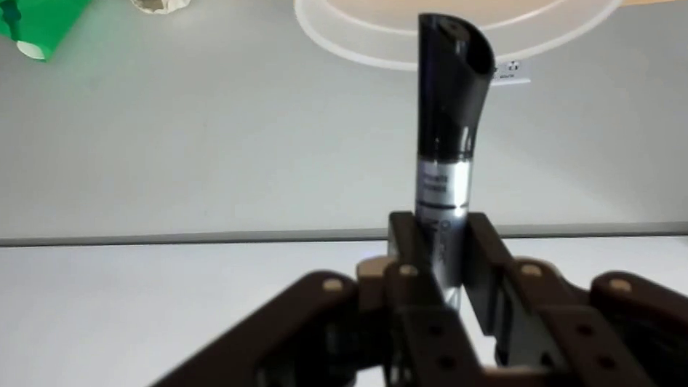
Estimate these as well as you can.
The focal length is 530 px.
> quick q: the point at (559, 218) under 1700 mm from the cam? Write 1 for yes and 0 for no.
1
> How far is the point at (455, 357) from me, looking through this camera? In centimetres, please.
9.1 cm.
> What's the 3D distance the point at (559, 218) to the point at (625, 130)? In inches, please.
The distance is about 9.4 in.
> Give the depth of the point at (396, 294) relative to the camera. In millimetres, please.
That's 117 mm.
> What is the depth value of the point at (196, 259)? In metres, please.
Depth: 1.432 m.
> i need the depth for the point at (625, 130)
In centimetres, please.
It's about 118.5 cm away.
